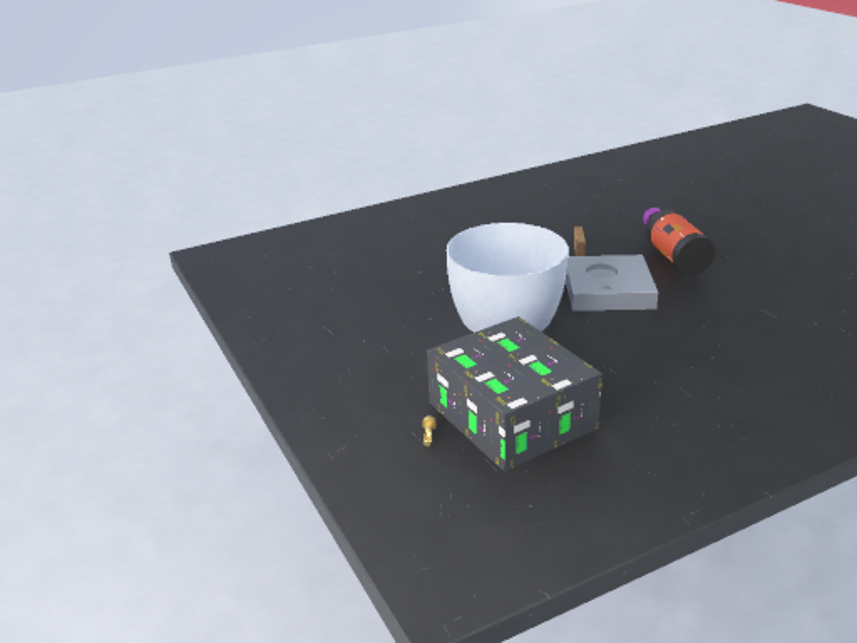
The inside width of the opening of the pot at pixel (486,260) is 15 cm.
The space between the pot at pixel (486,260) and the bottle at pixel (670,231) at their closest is 19 cm.
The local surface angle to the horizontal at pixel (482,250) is 85°.
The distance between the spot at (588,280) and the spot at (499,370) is 32 cm.
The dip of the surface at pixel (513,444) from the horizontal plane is 90°.
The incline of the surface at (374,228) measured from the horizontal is 0°.
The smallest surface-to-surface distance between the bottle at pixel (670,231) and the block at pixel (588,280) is 4 cm.
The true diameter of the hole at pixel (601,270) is 4 cm.
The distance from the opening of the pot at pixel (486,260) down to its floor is 10 cm.
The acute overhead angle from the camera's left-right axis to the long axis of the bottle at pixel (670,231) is 77°.
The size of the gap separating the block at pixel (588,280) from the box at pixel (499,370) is 16 cm.
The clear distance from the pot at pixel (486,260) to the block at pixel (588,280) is 2 cm.
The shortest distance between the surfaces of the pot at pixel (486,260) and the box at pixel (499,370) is 5 cm.
